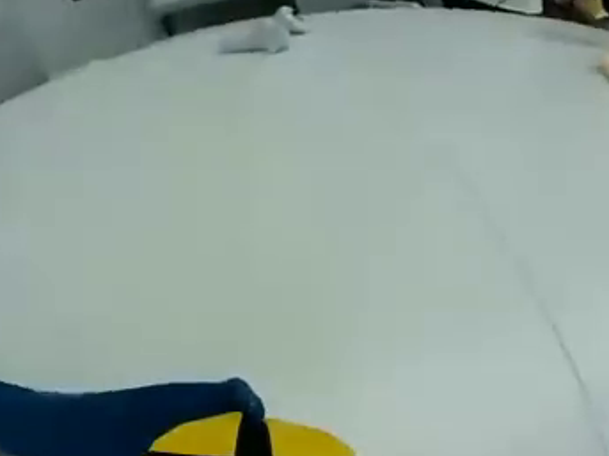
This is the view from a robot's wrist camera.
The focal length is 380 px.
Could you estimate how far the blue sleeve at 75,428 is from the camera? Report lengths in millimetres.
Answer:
Around 161 mm.
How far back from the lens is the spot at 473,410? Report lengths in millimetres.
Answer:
That's 178 mm.
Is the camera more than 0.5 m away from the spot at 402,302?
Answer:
nope
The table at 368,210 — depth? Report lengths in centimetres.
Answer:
Roughly 29.6 cm.
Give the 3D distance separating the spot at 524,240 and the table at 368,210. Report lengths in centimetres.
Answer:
It's about 13.1 cm.
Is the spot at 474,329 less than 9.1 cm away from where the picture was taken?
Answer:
nope
